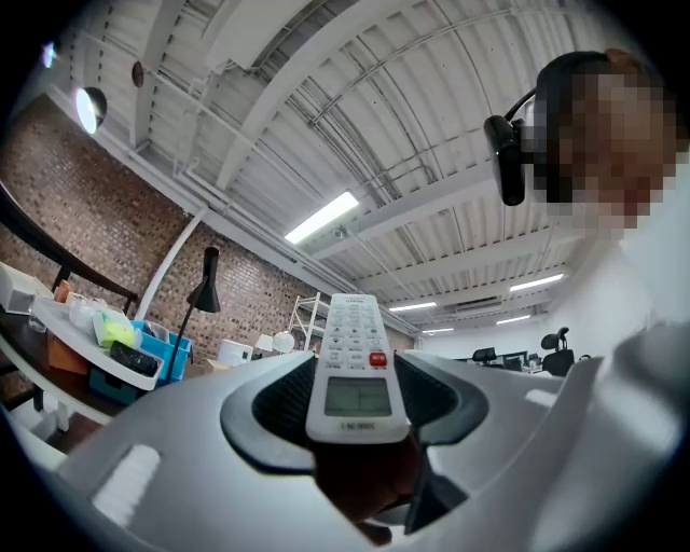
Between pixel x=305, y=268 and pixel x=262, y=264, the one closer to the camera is pixel x=262, y=264.
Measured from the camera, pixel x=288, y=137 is 5 feet away.
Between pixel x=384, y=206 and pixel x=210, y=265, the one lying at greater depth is pixel x=384, y=206.
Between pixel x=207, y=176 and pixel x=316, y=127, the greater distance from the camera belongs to pixel x=207, y=176.
